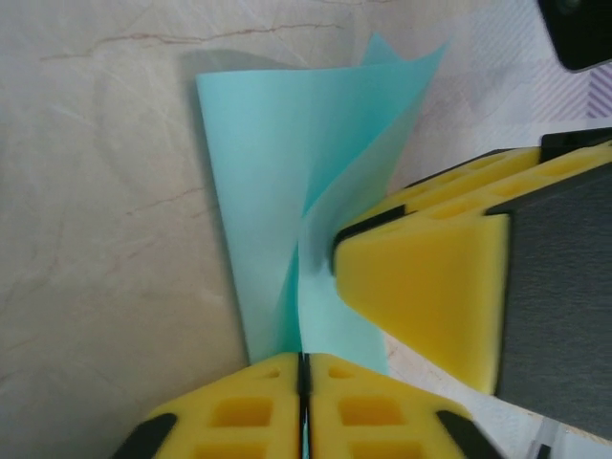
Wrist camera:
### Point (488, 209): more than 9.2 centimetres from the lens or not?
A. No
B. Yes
A.

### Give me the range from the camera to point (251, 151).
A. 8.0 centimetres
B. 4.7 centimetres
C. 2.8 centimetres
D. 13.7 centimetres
A.

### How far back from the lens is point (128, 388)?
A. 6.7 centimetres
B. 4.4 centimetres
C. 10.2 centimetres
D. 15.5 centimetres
A.

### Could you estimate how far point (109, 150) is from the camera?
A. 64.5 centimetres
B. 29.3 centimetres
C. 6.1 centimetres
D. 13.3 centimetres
C.

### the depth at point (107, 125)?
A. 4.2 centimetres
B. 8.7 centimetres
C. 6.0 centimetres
C.

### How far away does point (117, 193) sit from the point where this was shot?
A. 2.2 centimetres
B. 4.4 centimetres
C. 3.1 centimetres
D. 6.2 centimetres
D.

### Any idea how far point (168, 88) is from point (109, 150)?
1.6 centimetres

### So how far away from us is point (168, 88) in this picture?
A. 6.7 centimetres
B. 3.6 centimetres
A.

